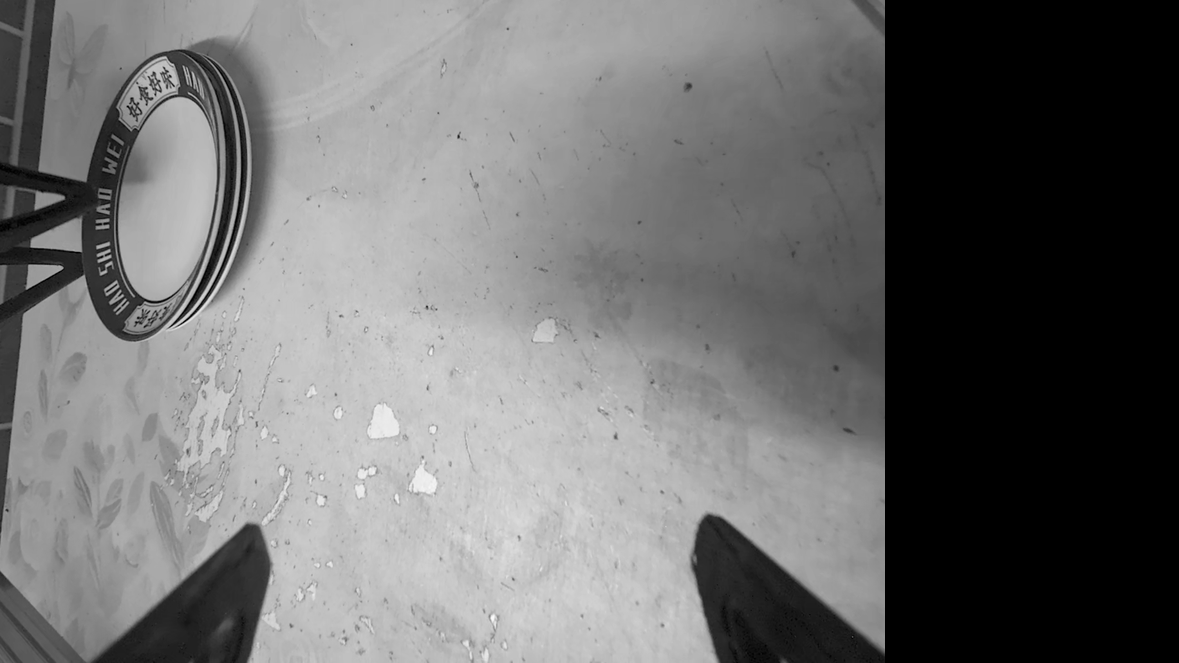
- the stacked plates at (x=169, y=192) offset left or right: 22 cm to the left
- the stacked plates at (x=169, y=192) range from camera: 31 cm
